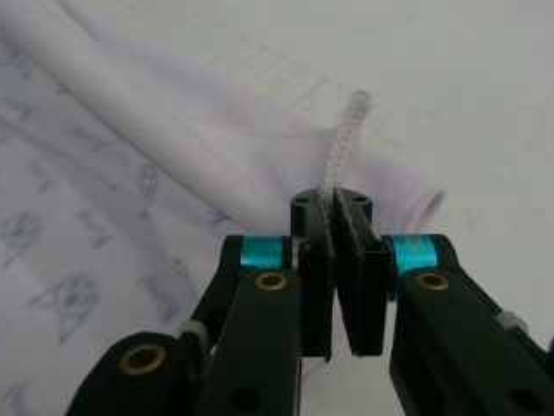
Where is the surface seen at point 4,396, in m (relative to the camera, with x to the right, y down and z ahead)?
(-0.096, 0.066, 0.135)

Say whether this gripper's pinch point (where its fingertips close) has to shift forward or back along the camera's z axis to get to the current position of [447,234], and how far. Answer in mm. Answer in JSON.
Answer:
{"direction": "forward", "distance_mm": 70}

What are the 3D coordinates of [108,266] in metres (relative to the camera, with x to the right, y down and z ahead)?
(-0.079, 0.027, 0.179)

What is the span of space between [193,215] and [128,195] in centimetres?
4.4

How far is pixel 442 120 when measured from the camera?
22.8 centimetres

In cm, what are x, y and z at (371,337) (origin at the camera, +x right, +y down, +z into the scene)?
(2.0, 2.7, 8.0)

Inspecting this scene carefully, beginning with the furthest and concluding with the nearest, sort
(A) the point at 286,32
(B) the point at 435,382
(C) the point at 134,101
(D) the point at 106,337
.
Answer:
(A) the point at 286,32 → (C) the point at 134,101 → (D) the point at 106,337 → (B) the point at 435,382

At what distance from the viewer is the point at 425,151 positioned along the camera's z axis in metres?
0.214

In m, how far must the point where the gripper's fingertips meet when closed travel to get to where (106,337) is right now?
0.107

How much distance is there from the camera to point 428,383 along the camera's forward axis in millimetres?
63

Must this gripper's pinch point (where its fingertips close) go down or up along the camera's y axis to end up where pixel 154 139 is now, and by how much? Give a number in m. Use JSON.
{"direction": "up", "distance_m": 0.038}

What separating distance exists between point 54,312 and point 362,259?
15.0cm

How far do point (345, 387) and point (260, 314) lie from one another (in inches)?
4.02

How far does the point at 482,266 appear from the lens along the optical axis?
17.2 cm

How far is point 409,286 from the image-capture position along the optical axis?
0.069 m

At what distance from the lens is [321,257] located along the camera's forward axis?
8.0cm

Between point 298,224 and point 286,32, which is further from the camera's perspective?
point 286,32

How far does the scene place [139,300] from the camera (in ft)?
0.555

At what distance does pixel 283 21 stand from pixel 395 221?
207 mm

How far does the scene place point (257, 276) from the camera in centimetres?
7.3

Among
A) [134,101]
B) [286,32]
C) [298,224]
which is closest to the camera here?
[298,224]

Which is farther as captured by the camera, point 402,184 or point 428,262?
point 402,184

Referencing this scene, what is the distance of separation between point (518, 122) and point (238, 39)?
0.204m

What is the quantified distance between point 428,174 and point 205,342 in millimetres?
173

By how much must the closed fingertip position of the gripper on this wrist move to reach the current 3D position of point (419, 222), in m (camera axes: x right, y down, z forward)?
(0.055, 0.001, 0.064)

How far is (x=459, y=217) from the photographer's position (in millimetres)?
187

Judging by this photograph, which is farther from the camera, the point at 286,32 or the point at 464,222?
the point at 286,32
